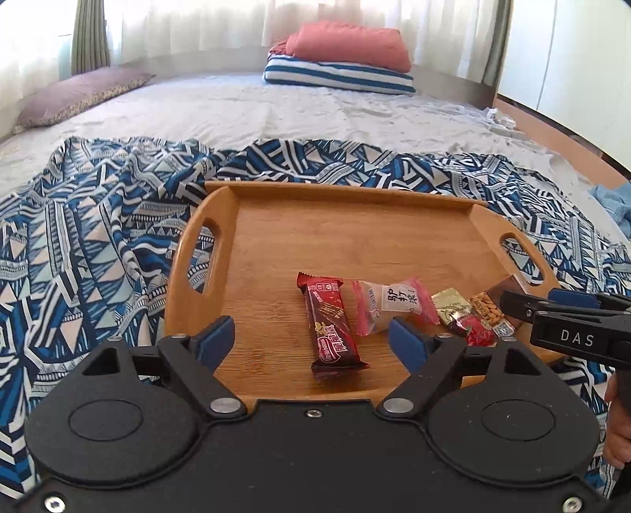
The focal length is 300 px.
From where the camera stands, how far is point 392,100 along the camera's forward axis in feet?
3.216

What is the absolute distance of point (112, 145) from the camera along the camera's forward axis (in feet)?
1.516

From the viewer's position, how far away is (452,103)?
1.130 meters

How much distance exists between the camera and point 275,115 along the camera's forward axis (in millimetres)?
655

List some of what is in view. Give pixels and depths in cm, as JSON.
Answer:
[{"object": "small gold packet", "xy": [450, 306], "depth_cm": 22.5}, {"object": "blue patterned cloth", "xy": [99, 245], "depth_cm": 24.5}, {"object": "bed", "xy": [276, 111], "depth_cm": 69.4}, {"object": "dark red wafer bar", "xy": [332, 328], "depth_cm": 19.0}, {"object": "wooden tray", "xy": [355, 221], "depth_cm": 31.8}]

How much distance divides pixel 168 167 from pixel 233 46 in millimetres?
1234

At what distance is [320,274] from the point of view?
0.826 ft

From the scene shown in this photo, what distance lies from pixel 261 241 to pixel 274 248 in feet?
0.049

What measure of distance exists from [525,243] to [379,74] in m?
1.044

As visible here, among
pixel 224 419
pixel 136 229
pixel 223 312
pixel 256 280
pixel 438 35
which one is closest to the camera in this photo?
pixel 224 419

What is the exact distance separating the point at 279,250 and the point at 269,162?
0.628 ft

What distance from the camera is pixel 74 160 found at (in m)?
0.422

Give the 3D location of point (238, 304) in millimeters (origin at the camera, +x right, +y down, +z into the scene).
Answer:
(-57, 43, 217)

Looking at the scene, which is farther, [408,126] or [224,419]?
[408,126]

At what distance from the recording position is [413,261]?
0.279m

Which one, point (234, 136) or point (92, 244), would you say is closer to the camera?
point (92, 244)

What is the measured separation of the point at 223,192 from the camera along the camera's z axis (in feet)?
0.984

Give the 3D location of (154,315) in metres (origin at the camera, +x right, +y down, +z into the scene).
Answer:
(-0.116, 0.048, 0.187)
